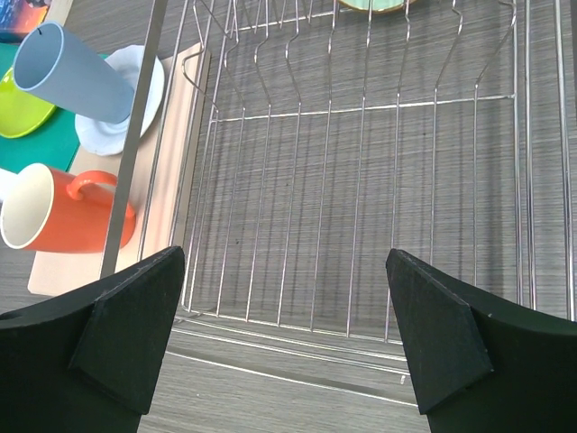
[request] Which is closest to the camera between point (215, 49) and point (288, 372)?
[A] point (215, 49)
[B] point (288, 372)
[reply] [B]
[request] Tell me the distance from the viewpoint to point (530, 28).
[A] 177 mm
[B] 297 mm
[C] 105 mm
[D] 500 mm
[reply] [B]
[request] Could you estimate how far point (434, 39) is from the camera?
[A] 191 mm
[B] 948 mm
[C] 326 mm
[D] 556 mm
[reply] [C]
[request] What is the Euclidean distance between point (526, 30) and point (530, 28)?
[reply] 5 mm.
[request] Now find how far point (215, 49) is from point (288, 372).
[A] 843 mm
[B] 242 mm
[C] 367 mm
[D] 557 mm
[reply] [C]
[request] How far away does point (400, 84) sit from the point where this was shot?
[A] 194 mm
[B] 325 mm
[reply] [B]
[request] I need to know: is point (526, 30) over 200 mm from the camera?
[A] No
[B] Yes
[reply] [B]
